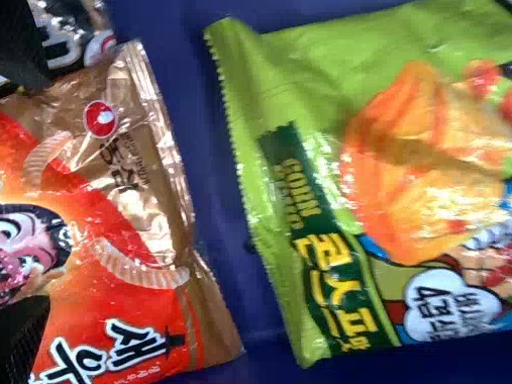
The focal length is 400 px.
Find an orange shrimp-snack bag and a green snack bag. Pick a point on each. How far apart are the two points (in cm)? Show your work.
Orange shrimp-snack bag: at (123, 244), depth ~ 17.3 cm
Green snack bag: at (295, 173), depth ~ 15.9 cm
Gap across the image ~ 7.7 cm
Depth gap = 17.3 - 15.9 = 1.4 cm
Total distance = sqrt(gap across the image**2 + depth gap**2) = sqrt(7.7**2 + 1.4**2) = 7.8 cm
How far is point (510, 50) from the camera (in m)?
0.150
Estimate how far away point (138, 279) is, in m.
0.178
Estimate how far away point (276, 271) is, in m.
0.196
